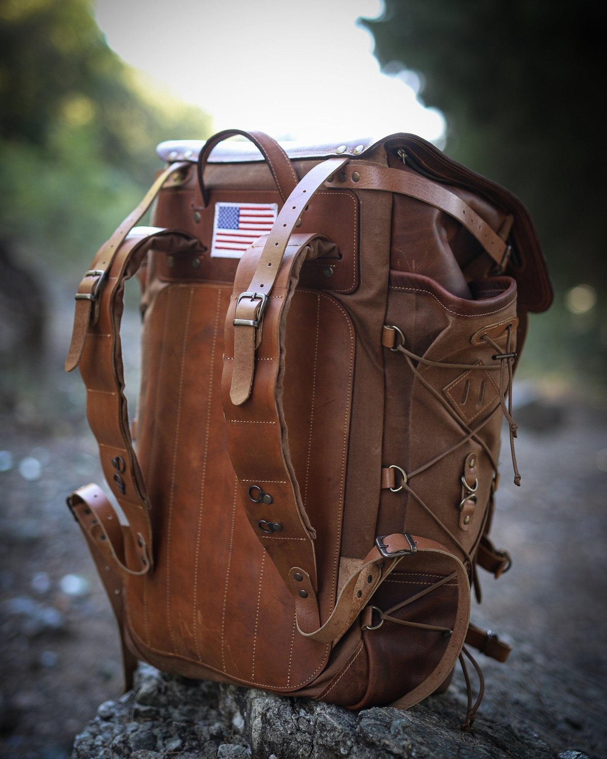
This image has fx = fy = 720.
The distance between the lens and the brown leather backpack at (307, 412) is 67 centimeters.
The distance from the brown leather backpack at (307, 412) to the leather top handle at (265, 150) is 24 centimeters.
